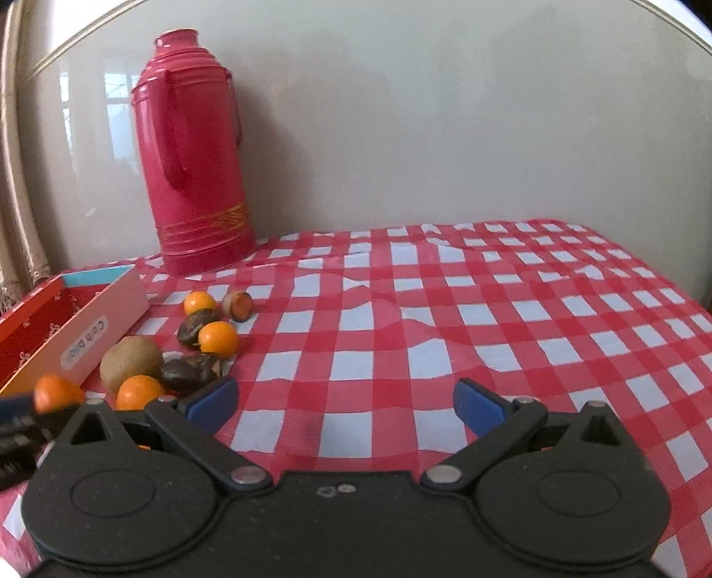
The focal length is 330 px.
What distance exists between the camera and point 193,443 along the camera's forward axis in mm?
65

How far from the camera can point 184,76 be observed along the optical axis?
307mm

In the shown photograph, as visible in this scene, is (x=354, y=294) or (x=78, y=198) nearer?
(x=354, y=294)

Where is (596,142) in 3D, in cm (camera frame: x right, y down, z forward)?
(46.3, -29.6, 43.4)

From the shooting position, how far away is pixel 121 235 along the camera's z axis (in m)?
0.57

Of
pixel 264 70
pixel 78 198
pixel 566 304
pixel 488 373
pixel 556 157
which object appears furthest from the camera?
pixel 78 198

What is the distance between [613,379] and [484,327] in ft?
0.40

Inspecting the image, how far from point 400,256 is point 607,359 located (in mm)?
256

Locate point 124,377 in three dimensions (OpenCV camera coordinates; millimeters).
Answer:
(-161, 55, 196)

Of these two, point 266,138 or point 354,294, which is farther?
point 266,138

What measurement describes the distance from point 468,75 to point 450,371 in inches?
18.56

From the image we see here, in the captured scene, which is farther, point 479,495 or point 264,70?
point 264,70

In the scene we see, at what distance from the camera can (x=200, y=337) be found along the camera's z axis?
24.9cm

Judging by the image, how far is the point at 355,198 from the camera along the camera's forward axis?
526 mm

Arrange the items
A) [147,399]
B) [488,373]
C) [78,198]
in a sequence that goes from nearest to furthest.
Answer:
1. [147,399]
2. [488,373]
3. [78,198]

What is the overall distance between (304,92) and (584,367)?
0.52 metres

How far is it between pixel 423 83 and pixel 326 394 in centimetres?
47.8

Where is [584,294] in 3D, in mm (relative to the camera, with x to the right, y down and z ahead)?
(251, -8, 286)

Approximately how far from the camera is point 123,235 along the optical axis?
0.57 metres

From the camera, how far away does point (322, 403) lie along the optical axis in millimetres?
211

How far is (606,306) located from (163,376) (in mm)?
401

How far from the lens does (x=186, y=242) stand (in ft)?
1.34

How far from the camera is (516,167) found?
480 millimetres
